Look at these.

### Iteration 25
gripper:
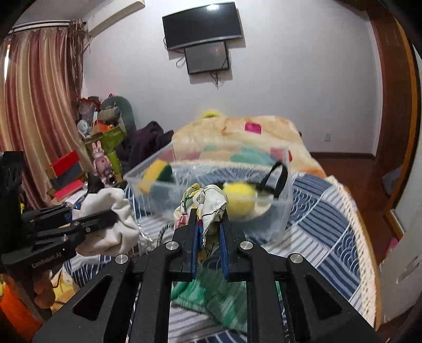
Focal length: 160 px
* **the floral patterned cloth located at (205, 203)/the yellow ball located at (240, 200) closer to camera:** The floral patterned cloth.
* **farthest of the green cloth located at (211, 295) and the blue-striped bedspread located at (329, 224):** The blue-striped bedspread.
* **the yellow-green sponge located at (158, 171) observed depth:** 10.4 in.

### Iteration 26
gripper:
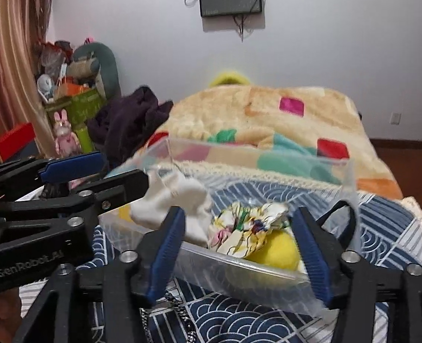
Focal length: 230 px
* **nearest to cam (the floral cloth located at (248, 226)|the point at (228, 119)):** The floral cloth located at (248, 226).
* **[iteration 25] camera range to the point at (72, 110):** 54.9 in.
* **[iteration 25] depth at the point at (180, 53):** 49.5 in.
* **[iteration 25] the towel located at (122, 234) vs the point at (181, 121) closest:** The towel located at (122, 234).
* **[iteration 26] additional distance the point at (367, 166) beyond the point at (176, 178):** 9.1 in.
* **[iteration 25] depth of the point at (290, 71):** 45.4 in.
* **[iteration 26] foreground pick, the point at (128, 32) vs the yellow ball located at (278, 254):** The yellow ball located at (278, 254).
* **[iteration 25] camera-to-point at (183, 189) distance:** 8.0 in.
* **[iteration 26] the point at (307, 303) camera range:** 5.7 in.
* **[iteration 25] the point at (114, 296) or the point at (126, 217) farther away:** The point at (126, 217).
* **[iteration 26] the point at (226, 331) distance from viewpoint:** 6.4 in.
